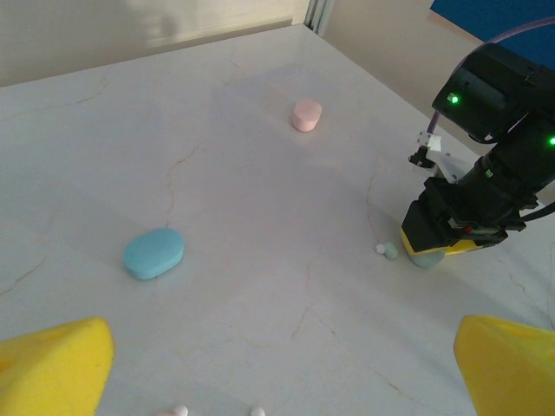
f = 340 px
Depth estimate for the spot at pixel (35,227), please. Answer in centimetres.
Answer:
About 34.7 cm.
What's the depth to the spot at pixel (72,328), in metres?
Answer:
About 0.084 m.
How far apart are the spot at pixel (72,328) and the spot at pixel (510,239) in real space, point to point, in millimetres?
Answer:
About 559 mm.
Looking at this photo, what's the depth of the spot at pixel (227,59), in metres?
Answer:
About 0.606 m.
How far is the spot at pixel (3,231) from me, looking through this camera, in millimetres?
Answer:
About 338 mm.
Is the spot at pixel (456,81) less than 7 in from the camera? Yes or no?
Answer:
No.
